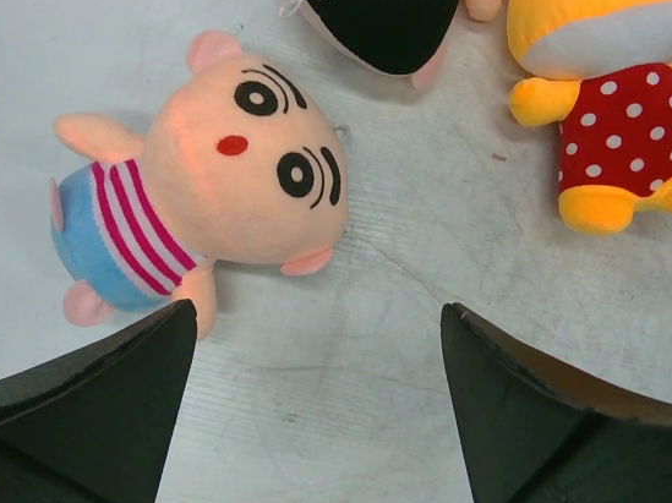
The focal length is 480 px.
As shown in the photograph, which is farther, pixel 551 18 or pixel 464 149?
pixel 464 149

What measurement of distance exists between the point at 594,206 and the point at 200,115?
0.23 meters

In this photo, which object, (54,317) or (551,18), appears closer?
(551,18)

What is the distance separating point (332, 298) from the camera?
1.078 feet

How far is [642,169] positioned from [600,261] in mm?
78

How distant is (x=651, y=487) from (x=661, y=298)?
13.77 inches

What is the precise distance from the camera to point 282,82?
0.25m

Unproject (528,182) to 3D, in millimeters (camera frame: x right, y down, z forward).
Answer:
(136, -48, 340)

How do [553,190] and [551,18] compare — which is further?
[553,190]

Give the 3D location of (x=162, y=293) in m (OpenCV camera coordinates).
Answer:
(-0.097, 0.023, 0.268)

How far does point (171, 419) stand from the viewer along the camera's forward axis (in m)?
0.13

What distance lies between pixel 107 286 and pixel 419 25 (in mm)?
223

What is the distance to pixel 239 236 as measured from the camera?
0.24 meters

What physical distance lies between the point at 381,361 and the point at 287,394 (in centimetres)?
6.8

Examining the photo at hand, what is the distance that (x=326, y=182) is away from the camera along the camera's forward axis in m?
0.25

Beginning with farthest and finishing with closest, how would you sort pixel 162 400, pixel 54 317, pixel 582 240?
pixel 582 240 > pixel 54 317 > pixel 162 400

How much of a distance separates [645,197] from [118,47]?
1.171 ft

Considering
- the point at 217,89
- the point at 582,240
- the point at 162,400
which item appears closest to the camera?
the point at 162,400

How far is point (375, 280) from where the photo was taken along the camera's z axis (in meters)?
0.33

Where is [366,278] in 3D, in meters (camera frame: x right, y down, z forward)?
(0.021, 0.018, 0.330)

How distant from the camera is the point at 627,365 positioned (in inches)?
13.34

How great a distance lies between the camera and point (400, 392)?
0.33 m

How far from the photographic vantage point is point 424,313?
332mm
